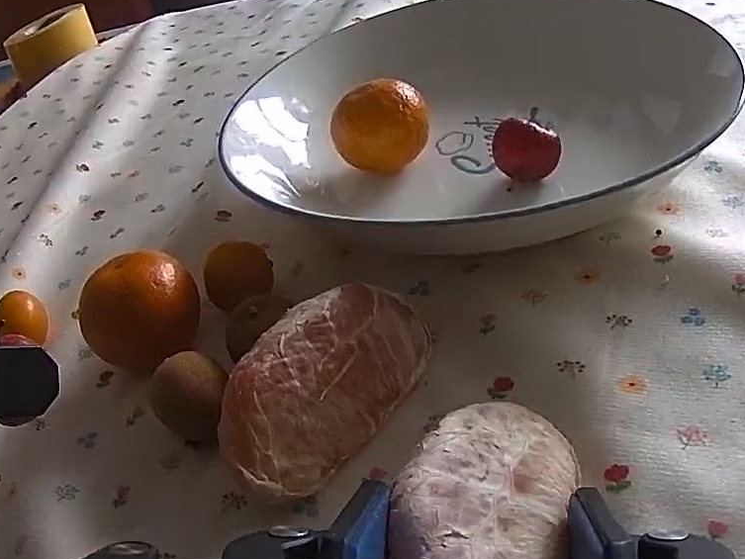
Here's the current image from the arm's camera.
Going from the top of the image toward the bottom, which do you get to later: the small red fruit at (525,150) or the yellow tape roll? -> The small red fruit
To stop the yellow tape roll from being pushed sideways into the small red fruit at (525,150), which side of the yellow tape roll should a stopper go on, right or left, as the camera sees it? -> Right
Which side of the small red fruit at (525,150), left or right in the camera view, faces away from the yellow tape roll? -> Right
